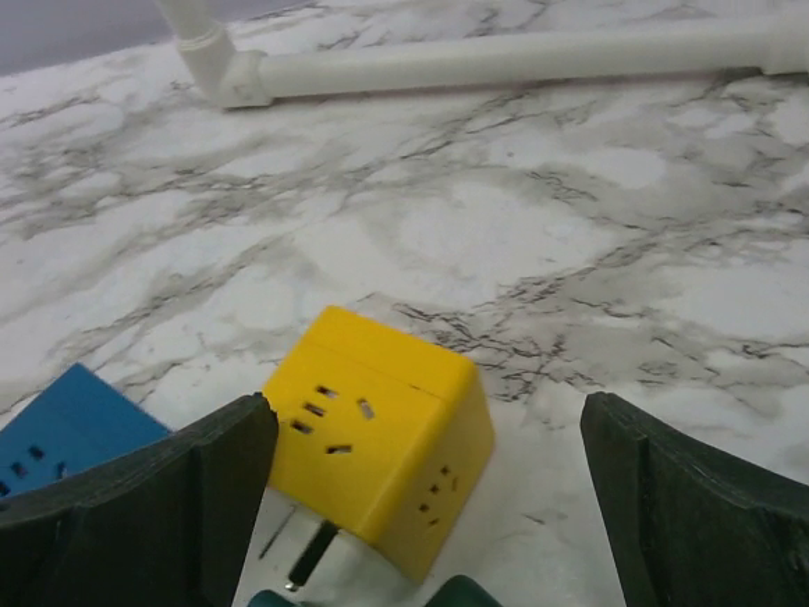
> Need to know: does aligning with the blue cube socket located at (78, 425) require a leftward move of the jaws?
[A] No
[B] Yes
B
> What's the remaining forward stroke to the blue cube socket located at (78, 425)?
0.8 cm.
